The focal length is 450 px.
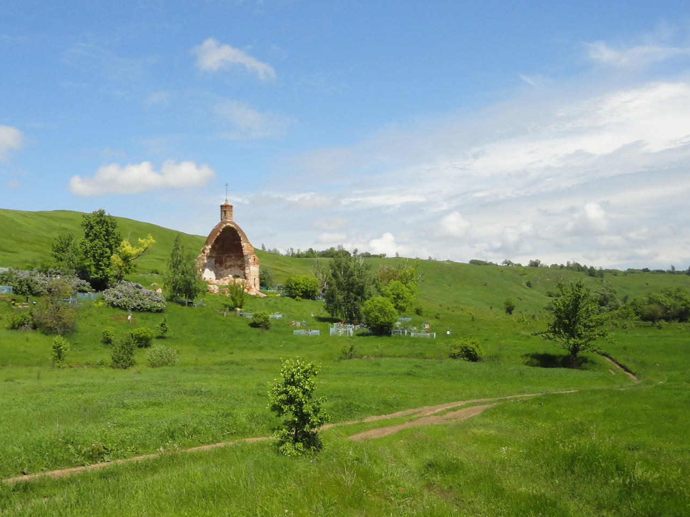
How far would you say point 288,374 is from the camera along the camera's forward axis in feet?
39.2

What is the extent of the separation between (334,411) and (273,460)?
876 centimetres

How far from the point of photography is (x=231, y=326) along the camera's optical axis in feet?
152

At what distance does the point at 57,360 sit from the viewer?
2939 cm

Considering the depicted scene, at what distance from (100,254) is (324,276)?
3541 cm

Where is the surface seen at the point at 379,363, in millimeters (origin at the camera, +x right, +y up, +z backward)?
(2418, -8197, -35717)

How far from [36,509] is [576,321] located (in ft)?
138

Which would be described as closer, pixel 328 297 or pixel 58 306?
pixel 58 306

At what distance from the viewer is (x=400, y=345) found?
45.2 meters

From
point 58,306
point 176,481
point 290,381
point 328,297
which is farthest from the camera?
point 328,297

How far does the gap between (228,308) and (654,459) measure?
46153 millimetres

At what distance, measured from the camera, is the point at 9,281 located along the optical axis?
140ft

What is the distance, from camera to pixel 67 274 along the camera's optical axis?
1802 inches

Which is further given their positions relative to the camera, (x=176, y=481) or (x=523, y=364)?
(x=523, y=364)

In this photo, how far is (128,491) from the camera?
868 centimetres

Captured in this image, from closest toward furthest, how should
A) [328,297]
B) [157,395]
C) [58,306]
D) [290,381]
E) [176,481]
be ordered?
1. [176,481]
2. [290,381]
3. [157,395]
4. [58,306]
5. [328,297]

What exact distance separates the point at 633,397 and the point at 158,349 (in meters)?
28.4

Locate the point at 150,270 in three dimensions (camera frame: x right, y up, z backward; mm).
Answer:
(-32516, -2068, -70959)

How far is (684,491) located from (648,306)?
274 feet

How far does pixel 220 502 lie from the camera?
8.22 metres

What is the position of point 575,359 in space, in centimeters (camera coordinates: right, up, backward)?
(1923, -871, -4194)

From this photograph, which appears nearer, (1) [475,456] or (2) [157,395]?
(1) [475,456]

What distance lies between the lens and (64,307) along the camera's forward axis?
3775cm
